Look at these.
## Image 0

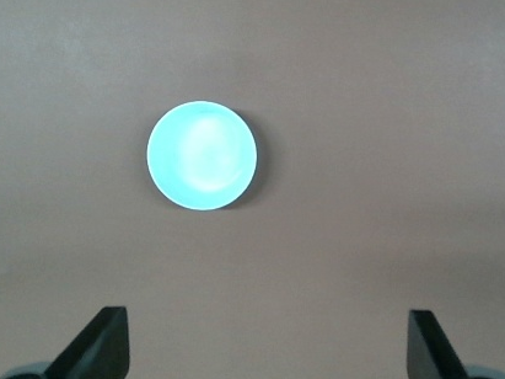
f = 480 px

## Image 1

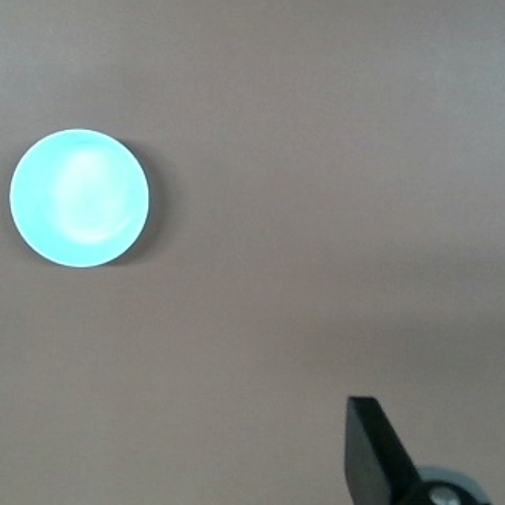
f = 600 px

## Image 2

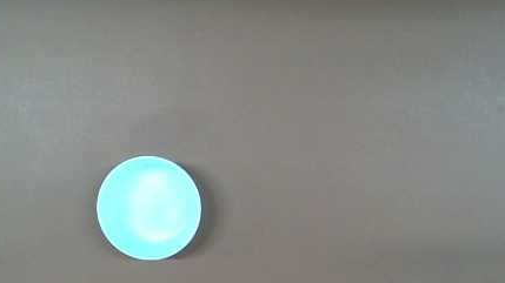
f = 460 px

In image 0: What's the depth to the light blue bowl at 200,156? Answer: 553 millimeters.
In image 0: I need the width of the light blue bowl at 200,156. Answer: 123 millimeters.
